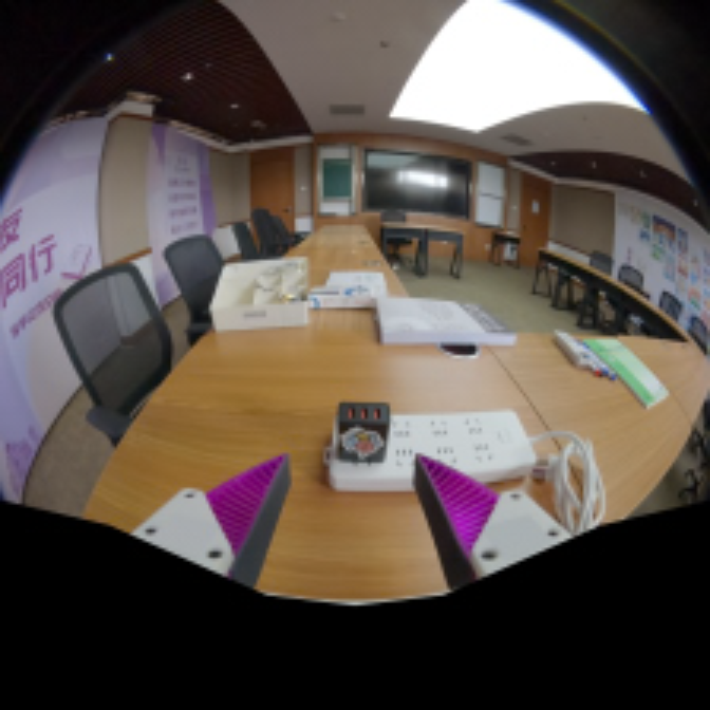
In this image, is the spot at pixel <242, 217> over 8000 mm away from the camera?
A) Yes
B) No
B
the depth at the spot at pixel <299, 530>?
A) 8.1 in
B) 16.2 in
A
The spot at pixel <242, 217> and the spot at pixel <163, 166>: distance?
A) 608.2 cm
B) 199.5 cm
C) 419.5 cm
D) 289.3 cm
D
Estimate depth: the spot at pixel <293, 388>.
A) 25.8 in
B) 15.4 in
B
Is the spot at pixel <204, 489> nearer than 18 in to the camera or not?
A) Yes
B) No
A
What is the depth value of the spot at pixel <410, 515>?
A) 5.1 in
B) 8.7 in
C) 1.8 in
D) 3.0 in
B
